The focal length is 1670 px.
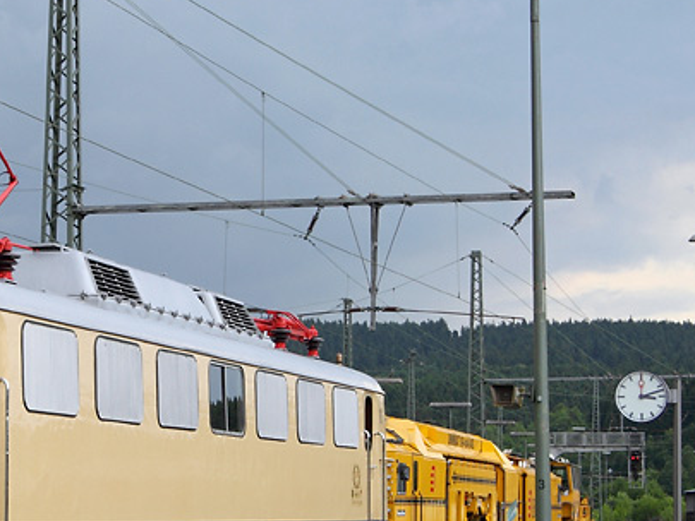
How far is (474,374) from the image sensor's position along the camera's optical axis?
5292 centimetres

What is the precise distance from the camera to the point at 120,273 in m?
14.1

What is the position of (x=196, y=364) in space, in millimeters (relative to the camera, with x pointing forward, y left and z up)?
(14647, 1321, -910)

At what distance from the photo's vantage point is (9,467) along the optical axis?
1121 centimetres

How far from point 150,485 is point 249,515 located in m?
2.48

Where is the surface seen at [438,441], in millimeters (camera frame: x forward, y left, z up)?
(38398, -2049, -4120)

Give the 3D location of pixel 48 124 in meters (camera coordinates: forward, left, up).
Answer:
(21.53, 3.86, 1.78)

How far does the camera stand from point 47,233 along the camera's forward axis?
21.5 m

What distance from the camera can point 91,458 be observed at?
12.4 m

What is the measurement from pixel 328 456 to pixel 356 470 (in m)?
1.11

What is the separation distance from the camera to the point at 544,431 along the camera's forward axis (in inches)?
553

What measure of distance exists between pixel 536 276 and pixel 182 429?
3221mm

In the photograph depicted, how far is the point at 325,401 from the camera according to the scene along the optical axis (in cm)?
1821

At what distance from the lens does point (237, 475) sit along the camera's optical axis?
15442 mm

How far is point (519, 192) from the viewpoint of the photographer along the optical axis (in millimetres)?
23878

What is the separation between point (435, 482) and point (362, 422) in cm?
1692
